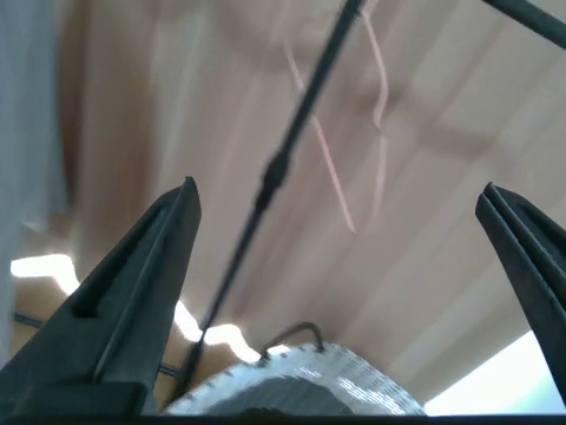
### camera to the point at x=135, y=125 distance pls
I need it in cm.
78.4 centimetres or so.

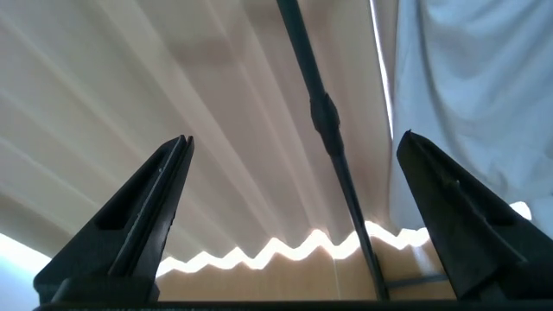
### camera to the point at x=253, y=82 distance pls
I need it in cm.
59.1 centimetres or so.

